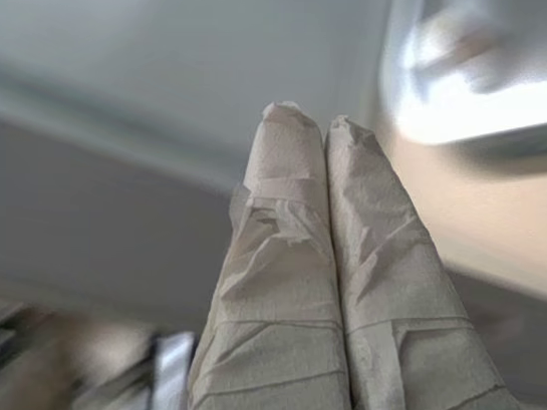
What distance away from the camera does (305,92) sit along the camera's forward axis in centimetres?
66.2

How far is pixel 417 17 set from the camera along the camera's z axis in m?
0.66

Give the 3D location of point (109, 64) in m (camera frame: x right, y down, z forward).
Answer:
(-0.143, -0.123, 0.571)

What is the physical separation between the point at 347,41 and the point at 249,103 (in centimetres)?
13.7

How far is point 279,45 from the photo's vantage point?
0.65 meters

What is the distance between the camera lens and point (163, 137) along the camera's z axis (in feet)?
1.95

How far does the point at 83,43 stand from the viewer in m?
0.56

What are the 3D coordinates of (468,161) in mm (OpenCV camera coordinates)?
(177, -39, 601)

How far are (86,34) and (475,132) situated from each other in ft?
1.10

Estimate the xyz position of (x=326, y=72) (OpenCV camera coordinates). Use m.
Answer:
(0.054, -0.136, 0.677)

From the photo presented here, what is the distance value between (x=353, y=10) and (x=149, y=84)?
0.24m

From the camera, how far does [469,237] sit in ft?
1.88

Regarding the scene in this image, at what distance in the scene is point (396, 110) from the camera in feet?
2.27

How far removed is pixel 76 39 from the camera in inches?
21.95

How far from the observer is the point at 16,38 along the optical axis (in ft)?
1.75
